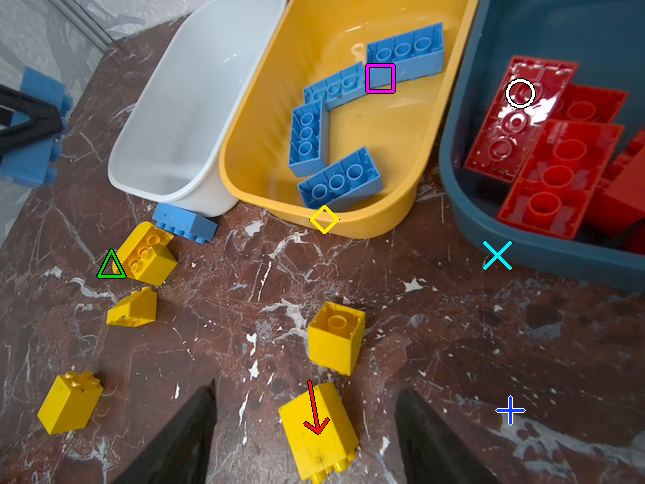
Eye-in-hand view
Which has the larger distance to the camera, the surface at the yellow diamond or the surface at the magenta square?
the surface at the magenta square
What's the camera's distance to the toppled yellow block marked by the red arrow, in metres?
roughly 0.165 m
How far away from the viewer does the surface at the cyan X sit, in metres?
roughly 0.177 m
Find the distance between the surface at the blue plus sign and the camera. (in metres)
roughly 0.166 m
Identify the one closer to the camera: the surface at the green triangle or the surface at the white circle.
the surface at the white circle
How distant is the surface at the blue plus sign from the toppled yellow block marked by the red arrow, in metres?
roughly 0.111 m
